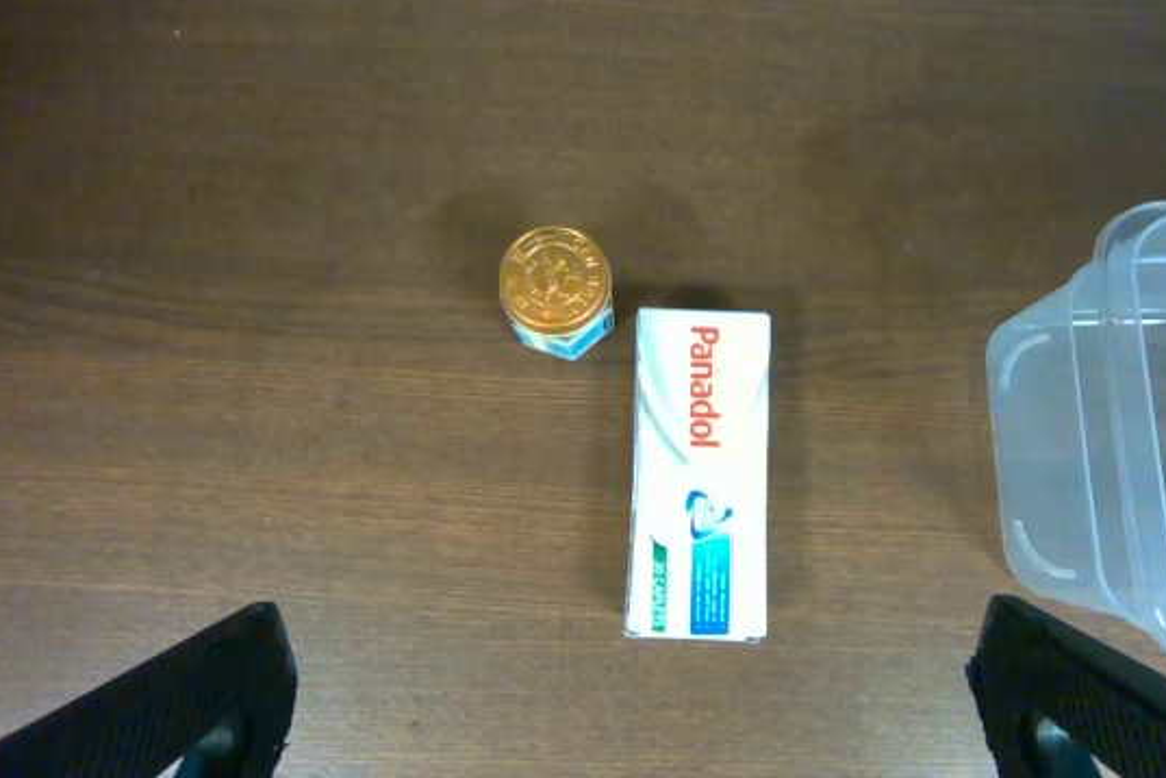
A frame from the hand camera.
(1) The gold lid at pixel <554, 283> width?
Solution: I'd estimate 1.5 in.
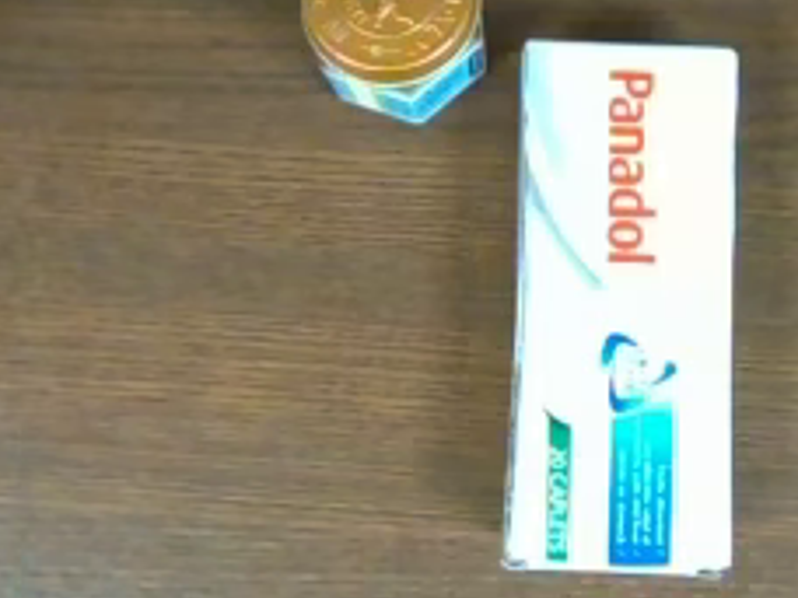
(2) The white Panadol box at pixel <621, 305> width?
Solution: I'd estimate 1.9 in.
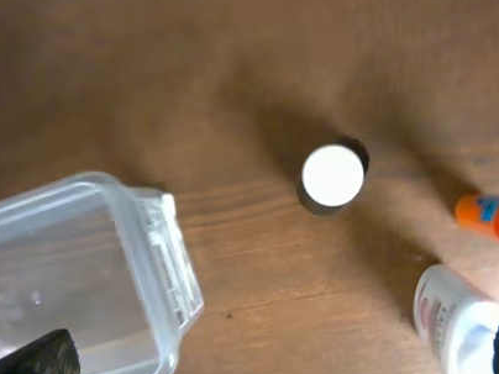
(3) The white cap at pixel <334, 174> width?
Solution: I'd estimate 1.2 in.
